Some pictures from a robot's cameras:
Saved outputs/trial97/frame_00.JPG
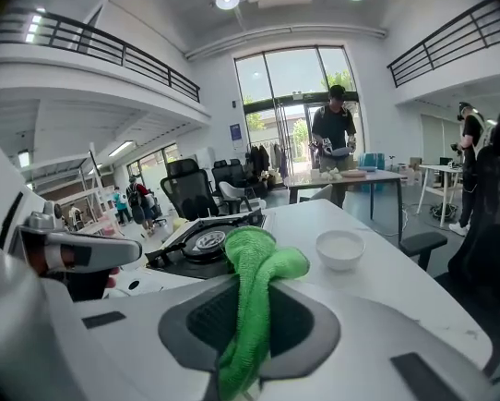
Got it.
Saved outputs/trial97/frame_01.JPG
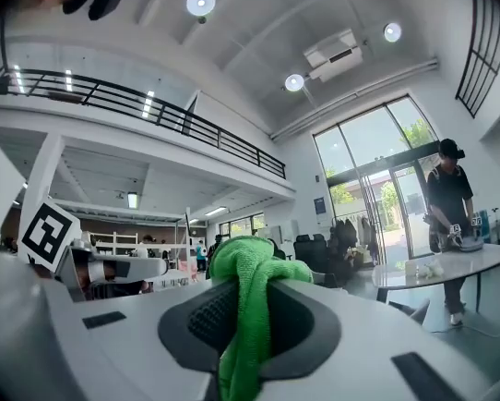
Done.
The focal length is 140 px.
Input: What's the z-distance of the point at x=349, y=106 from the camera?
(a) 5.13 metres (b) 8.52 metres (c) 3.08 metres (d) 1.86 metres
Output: c
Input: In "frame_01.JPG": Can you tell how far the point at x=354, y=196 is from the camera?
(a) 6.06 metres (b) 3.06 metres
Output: b
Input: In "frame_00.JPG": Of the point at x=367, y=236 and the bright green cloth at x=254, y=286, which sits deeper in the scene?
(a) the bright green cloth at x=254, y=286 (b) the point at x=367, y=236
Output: b
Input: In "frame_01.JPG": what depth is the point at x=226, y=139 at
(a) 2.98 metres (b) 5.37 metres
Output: a
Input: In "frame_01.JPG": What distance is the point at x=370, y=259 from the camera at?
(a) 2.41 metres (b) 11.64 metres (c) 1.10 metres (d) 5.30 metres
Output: a
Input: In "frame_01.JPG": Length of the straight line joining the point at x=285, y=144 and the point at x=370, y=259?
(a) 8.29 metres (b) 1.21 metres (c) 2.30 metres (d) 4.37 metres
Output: d
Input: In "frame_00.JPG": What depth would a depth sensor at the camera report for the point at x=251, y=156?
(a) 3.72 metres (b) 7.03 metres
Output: a
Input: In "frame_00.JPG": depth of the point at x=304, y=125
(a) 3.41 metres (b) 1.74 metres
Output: a
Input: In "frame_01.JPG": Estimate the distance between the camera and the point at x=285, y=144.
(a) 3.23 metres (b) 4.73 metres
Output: b
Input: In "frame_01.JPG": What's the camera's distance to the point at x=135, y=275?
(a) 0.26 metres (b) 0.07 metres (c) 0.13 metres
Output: c
